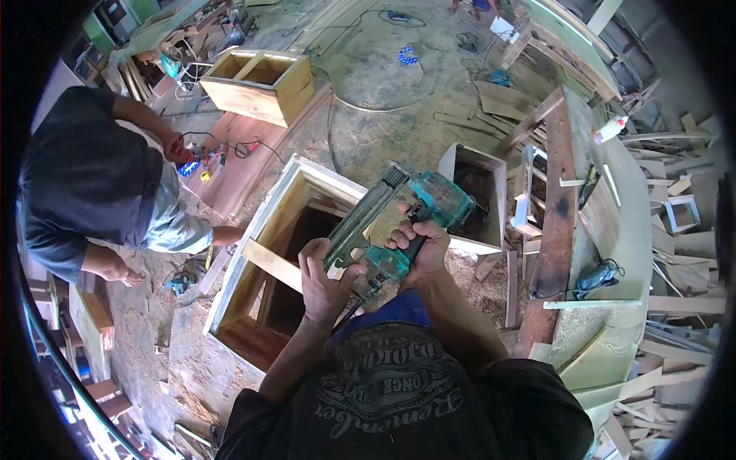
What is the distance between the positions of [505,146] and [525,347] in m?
1.448

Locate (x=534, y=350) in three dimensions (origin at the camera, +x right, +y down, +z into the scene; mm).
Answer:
(538, 400, 591)

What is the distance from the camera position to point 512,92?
1574 mm

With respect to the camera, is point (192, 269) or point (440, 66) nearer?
point (192, 269)

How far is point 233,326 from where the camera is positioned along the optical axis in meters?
0.771

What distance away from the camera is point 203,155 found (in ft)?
3.927

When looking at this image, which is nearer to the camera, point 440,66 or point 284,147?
point 284,147

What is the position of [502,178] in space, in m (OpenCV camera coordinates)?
(0.779, -0.337, 1.281)

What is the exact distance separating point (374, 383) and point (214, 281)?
1.382 m

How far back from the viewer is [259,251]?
65.7 cm

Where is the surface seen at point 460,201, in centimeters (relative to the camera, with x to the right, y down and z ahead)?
(14.2, -5.3, 37.4)

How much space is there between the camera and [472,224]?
4.878 ft

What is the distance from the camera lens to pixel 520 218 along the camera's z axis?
3.262ft

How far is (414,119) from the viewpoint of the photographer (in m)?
1.570

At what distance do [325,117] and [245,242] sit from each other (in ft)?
4.001

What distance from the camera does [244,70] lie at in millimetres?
974

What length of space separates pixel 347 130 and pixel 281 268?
1167mm

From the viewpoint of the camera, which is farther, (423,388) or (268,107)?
(268,107)

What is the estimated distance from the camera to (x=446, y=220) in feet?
1.254

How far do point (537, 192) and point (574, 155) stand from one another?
0.980 feet

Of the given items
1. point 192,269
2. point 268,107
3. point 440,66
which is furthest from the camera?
point 440,66

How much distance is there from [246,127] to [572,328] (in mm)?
2095

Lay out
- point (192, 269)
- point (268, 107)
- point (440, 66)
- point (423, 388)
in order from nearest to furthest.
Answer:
point (423, 388), point (268, 107), point (192, 269), point (440, 66)
